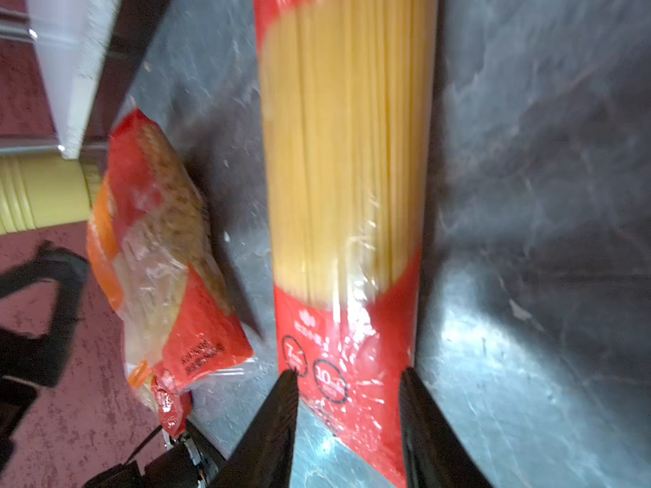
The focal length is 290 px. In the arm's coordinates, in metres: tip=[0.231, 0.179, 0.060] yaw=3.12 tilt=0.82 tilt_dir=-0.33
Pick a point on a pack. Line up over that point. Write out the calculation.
Pack: at (347, 149)
Spot straight below the gripper: (390, 347)
Offset right in the image ≈ -0.016 m
Offset up in the image ≈ 0.071 m
Image right, in the arm's axes = (cos(yaw), sin(yaw)) = (cos(3.12), sin(3.12)) = (-1.000, 0.022)
Image up, in the arm's axes = (-sin(yaw), cos(yaw)) = (-0.022, -1.000)
Move = offset right × image right + offset up × image up = -0.016 × (-1.000, 0.022) + 0.071 × (-0.022, -1.000) = (0.014, -0.071) m
Target = tip + move = (0.231, 0.179) + (0.014, -0.071) = (0.245, 0.108) m
Distance to move = √(0.014² + (-0.071)²) = 0.072 m
Lined up already (within 0.02 m)? 0.072 ≥ 0.02, so no
